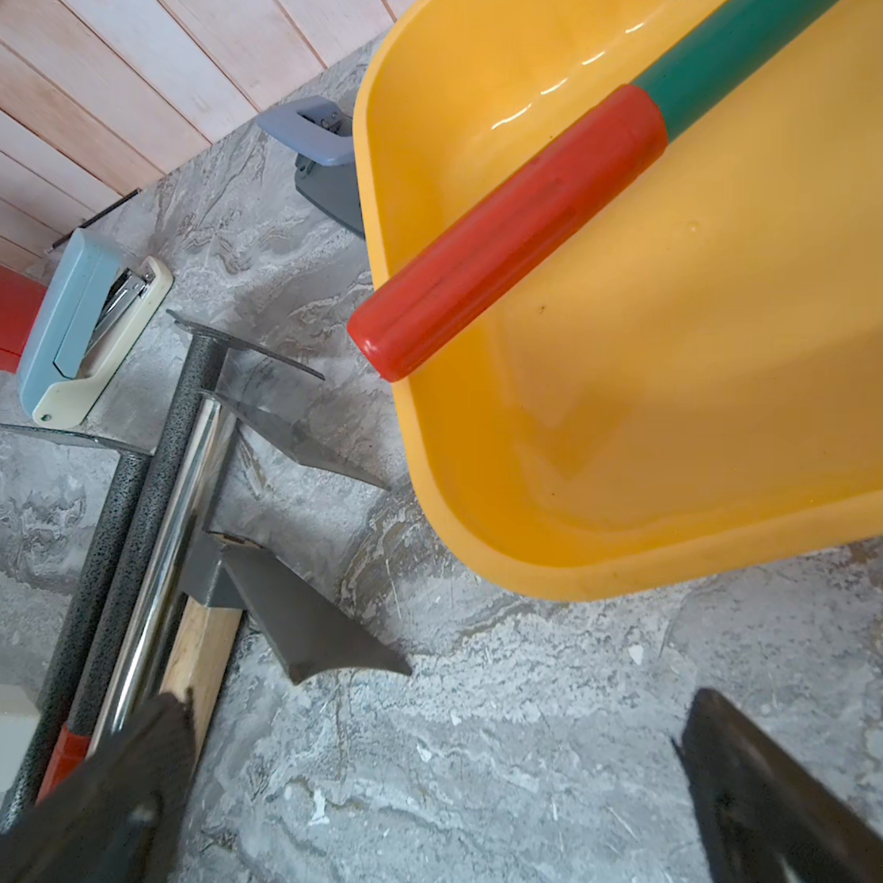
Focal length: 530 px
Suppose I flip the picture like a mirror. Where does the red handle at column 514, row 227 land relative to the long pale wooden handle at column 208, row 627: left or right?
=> left
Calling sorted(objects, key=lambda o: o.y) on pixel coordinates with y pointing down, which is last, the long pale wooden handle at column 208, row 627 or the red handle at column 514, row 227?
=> the long pale wooden handle
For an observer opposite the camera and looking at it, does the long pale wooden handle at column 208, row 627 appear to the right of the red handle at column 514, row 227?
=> yes
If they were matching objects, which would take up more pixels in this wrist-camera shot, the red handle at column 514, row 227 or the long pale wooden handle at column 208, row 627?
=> the red handle
